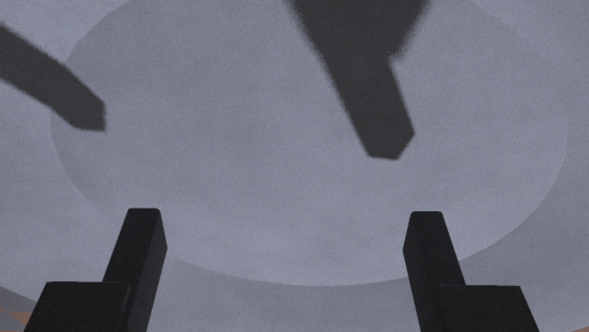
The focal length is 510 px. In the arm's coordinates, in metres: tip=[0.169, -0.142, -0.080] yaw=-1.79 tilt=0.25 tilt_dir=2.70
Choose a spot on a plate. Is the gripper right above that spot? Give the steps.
Plate: at (297, 152)
Spot straight below the gripper: (289, 179)
Offset right in the picture ≈ 0.002 m
Offset up in the picture ≈ 0.014 m
Picture right, in the arm's axes = (cos(yaw), sin(yaw)) = (cos(-1.79), sin(-1.79)) = (-0.217, -0.976)
Picture up, in the arm's axes = (-sin(yaw), cos(yaw)) = (0.976, -0.217)
Move = offset right · picture right + offset up · picture up = 0.002 · (-0.217, -0.976) + 0.014 · (0.976, -0.217) = (0.013, -0.005) m
Target = tip + move = (0.169, -0.142) + (0.013, -0.005) = (0.182, -0.147) m
Length of the move = √(0.013² + (-0.005)²) = 0.014 m
Lined up (within 0.02 m)? 0.014 < 0.02, so yes
